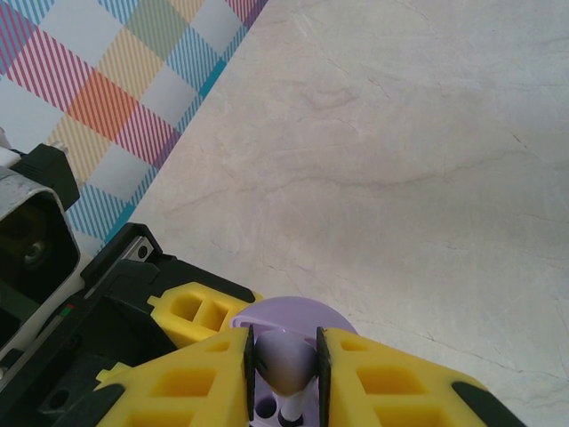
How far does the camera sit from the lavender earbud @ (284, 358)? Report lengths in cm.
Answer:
About 8.8 centimeters.
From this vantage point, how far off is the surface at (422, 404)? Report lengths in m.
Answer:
About 0.056 meters.
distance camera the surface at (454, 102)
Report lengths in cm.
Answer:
About 36.0 centimeters.
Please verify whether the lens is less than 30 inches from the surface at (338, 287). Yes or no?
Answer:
Yes.
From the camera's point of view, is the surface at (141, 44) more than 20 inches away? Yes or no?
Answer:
Yes.
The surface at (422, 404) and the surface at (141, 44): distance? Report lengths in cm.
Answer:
About 69.6 centimeters.
